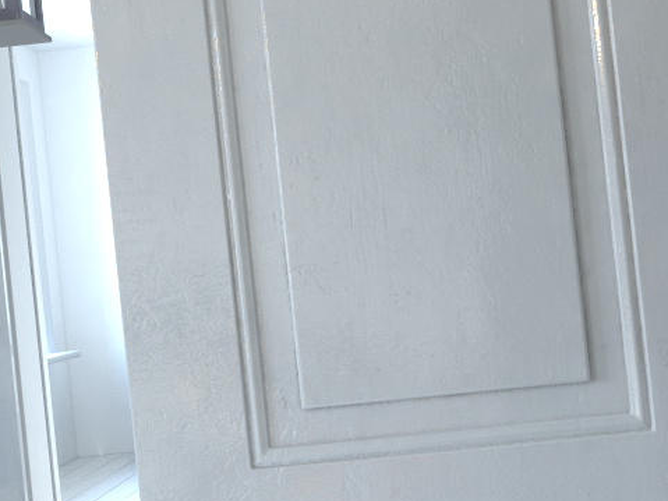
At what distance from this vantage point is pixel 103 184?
860cm

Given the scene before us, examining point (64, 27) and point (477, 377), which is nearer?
point (477, 377)

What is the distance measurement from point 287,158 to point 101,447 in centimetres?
759

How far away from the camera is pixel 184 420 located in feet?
4.31

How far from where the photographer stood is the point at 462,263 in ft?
4.21

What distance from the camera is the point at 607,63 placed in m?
1.27

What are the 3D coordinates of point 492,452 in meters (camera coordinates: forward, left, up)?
(1.28, -0.17, -0.21)

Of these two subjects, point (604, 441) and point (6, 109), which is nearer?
point (604, 441)

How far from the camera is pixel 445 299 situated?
1.28 metres

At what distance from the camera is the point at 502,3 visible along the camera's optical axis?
1.28 meters

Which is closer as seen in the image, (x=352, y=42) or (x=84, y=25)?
(x=352, y=42)

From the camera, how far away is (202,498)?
1.31 meters

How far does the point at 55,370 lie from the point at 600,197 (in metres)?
7.43

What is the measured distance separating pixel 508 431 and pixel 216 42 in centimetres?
51

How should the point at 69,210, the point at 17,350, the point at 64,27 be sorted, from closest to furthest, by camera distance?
the point at 17,350, the point at 64,27, the point at 69,210

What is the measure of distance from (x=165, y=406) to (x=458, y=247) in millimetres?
351

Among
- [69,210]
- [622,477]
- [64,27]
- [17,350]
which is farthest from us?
[69,210]

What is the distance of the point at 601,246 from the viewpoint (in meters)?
1.28

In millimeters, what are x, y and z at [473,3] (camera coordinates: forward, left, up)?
(1284, -146, 257)

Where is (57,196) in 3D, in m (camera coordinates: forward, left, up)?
(8.64, 1.90, 0.38)

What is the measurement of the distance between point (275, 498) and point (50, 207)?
24.8ft

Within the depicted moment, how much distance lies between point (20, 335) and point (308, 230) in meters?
3.48

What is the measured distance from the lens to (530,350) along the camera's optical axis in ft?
4.18
